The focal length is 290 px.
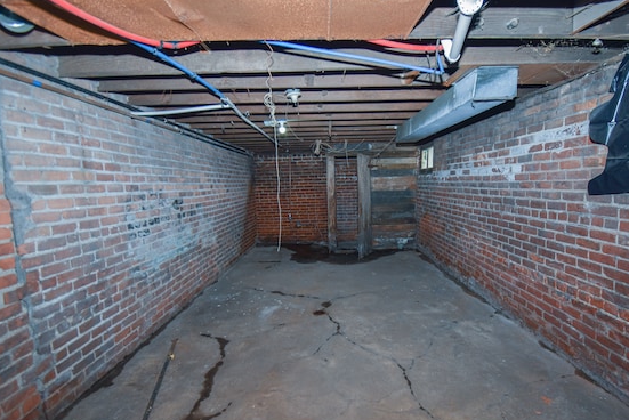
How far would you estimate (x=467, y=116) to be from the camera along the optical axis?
2.98 m

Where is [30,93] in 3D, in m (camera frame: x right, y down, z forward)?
(-1.89, -0.77, 1.98)

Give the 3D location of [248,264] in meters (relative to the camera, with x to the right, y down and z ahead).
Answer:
(-1.32, 1.10, 5.73)

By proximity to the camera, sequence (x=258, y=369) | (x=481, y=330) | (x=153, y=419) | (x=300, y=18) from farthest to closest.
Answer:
(x=481, y=330), (x=258, y=369), (x=153, y=419), (x=300, y=18)

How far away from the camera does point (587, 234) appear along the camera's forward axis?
225cm

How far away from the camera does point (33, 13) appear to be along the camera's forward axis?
1488 mm

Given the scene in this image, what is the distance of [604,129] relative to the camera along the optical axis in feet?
6.74

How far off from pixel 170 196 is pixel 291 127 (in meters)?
2.00

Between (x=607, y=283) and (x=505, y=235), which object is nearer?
(x=607, y=283)

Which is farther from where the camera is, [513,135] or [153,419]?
[513,135]

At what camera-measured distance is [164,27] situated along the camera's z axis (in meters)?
1.61

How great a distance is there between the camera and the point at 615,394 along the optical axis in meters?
1.98

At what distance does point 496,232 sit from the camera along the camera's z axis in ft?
11.4

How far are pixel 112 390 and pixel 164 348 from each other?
58cm

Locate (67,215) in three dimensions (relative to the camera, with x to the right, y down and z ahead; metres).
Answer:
(-1.82, 0.04, 2.15)

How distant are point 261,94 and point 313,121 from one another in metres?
1.27

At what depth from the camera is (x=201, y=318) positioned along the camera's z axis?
11.0 feet

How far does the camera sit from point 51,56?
218 centimetres

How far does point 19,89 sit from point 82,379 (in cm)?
209

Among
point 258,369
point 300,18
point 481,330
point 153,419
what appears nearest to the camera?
point 300,18

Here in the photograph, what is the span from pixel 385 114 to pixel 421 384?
3.05 meters

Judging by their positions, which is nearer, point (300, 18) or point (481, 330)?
point (300, 18)

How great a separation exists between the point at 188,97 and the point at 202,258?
2357 mm
